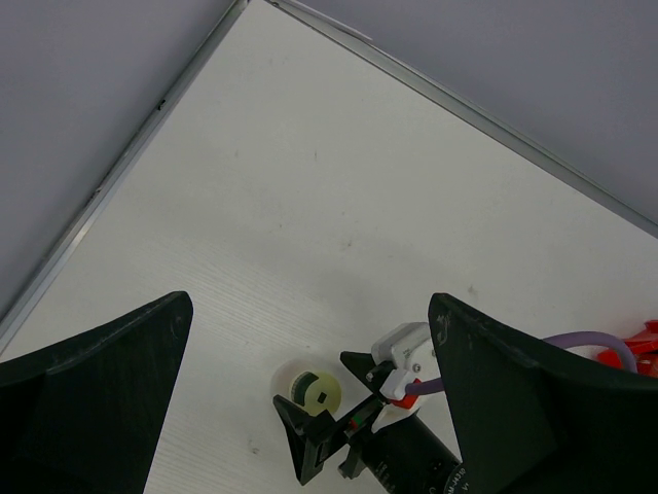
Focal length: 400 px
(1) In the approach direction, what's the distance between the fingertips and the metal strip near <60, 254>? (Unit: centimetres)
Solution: 20 cm
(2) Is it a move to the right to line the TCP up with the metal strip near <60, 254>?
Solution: nope
